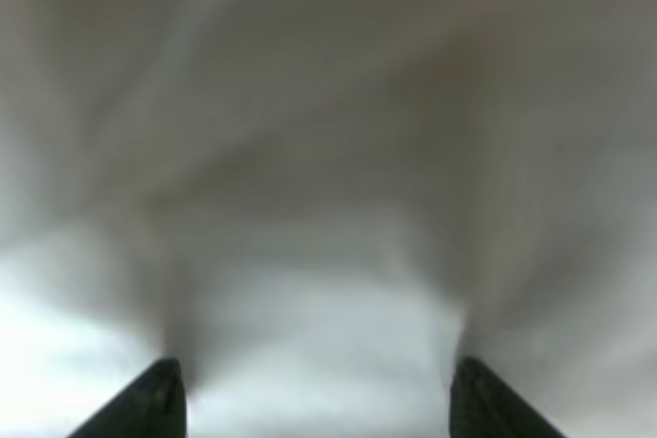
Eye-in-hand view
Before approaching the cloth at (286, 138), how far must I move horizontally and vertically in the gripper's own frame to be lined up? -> left 0.4 cm, up 4.2 cm
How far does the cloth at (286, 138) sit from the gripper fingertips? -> 4.3 cm
